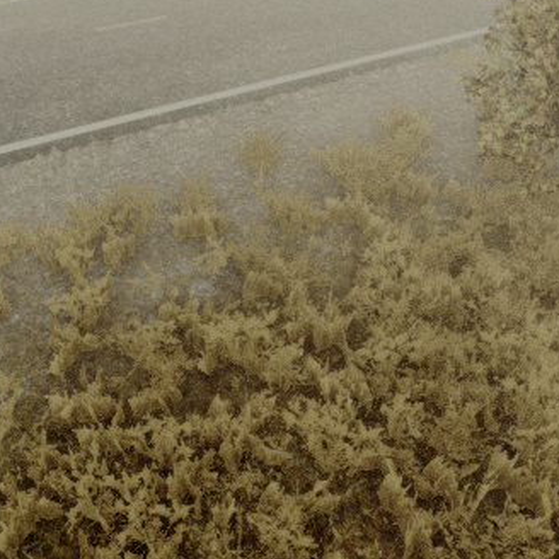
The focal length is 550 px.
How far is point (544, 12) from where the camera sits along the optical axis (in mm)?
5424

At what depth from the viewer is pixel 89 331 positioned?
492 centimetres

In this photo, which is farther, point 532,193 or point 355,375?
point 532,193

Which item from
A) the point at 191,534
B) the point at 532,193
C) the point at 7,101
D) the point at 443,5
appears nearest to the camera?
the point at 191,534

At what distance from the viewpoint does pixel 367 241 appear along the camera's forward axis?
19.9 feet

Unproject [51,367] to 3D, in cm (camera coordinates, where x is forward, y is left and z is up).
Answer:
(442, 186, -70)

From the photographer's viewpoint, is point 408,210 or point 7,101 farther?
point 7,101

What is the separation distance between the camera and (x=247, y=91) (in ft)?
26.7

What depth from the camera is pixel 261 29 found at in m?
9.79

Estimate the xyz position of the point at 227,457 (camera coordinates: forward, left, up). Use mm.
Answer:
(4140, 401, -1215)

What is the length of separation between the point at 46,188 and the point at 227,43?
472cm

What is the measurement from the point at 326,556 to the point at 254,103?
615cm

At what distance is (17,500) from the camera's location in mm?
3861

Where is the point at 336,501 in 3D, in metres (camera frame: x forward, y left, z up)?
(4.17, -0.35, -1.46)

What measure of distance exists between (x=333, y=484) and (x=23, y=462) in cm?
233

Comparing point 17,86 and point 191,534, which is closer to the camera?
point 191,534

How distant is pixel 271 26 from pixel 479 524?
28.6 feet

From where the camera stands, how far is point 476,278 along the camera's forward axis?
559 centimetres

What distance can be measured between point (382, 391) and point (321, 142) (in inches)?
149

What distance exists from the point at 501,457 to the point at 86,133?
5989 millimetres

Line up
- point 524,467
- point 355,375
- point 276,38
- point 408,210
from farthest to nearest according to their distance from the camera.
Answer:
point 276,38
point 408,210
point 355,375
point 524,467

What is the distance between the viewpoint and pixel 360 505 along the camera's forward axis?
4.28 m

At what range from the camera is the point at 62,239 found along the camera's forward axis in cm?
525
